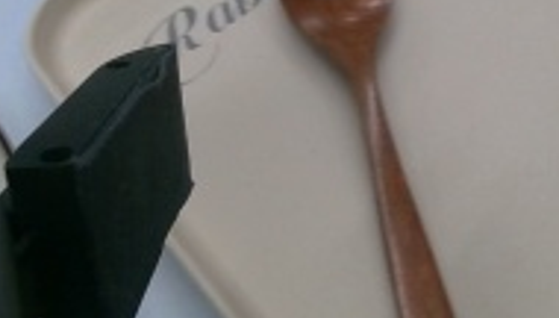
Q: Which of the brown wooden spoon at pixel (x=375, y=139) or the surface at (x=169, y=122) is the shorter distance from the camera?
A: It looks like the surface at (x=169, y=122) is nearer.
Q: What's the camera depth reading for the surface at (x=77, y=113)? Roughly is fine.
A: Around 3 inches.
Q: Compute the depth of the surface at (x=7, y=57) in camera coordinates. Roughly is fine.
A: 10 inches, roughly.
Q: Please compare the surface at (x=389, y=7) and the surface at (x=283, y=242) and say which is nearer to the camera.
A: Closer: the surface at (x=283, y=242)
Q: Give me the depth of the surface at (x=454, y=110). Roughly is fine.
A: Its depth is about 8 inches.
Q: Tell me how far into the scene the surface at (x=319, y=204) sits, measured from the camera. Roughly is fine.
A: Approximately 8 inches.
